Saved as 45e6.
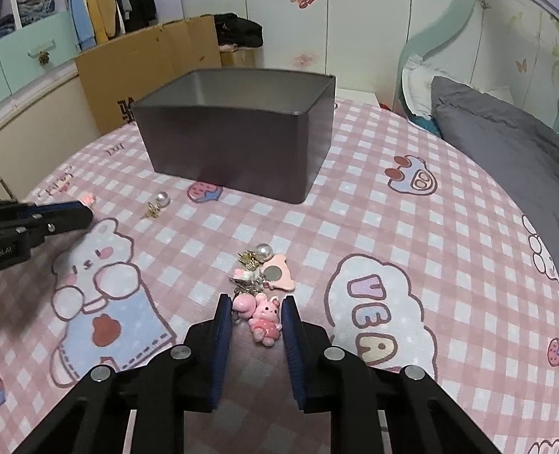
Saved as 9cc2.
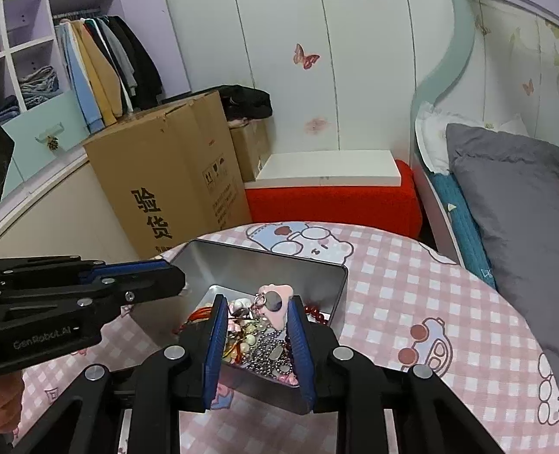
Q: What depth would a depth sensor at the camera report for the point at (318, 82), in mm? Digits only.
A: 1122
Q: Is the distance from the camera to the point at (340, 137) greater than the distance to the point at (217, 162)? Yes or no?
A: Yes.
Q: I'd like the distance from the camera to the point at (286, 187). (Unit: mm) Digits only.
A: 1145
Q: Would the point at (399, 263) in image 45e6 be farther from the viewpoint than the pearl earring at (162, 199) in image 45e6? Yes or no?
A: No.
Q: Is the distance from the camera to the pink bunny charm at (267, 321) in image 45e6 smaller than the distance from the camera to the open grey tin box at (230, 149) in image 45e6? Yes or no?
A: Yes.
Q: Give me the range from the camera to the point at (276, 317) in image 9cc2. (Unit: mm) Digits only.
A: 117
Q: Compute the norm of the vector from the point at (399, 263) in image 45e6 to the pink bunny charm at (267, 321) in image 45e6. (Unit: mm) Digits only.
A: 86
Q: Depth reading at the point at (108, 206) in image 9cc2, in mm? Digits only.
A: 910
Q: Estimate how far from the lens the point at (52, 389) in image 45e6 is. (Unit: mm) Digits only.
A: 87
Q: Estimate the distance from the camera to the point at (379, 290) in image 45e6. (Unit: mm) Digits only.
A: 138
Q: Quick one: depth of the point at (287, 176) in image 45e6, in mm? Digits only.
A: 170
